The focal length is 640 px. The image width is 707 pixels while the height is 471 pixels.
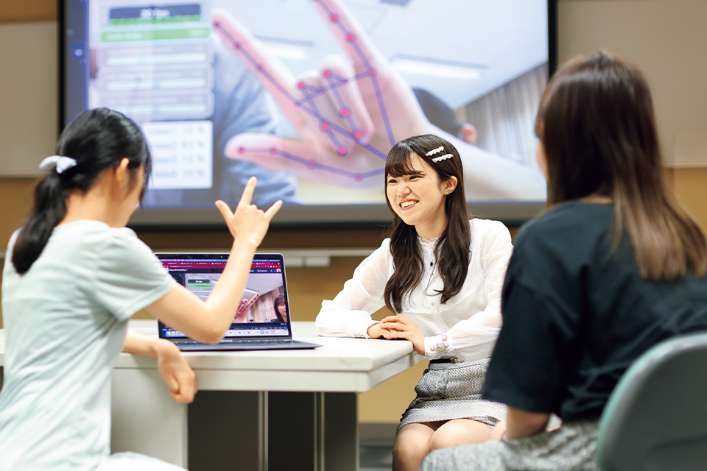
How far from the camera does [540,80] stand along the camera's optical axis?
308cm

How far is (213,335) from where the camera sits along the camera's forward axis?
116 centimetres

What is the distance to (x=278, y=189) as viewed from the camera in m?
3.26

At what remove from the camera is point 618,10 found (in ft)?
10.2

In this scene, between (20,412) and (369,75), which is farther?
(369,75)

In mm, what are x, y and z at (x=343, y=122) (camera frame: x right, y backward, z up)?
(-50, -3238, 570)

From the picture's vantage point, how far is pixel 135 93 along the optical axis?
3.35m

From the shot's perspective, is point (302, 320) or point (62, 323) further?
point (302, 320)

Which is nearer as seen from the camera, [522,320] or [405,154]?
[522,320]

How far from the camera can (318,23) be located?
10.6 ft

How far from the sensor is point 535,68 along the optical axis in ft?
10.1

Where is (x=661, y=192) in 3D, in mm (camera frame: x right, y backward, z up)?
(451, -941, 63)

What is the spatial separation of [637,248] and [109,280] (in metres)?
0.80

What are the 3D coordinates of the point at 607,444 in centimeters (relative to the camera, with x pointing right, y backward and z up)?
(31, -79, -26)

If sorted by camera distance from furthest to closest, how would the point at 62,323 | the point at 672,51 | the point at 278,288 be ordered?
the point at 672,51 > the point at 278,288 > the point at 62,323

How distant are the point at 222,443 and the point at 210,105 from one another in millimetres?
2121

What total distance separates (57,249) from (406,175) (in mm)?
1046

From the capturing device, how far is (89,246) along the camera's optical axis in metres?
1.04

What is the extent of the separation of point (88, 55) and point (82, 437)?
9.32 ft

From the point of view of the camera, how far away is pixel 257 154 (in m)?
3.28

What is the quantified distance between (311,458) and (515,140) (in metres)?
1.94

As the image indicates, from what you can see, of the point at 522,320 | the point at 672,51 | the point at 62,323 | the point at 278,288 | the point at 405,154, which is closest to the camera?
the point at 522,320

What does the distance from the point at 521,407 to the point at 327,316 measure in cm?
95
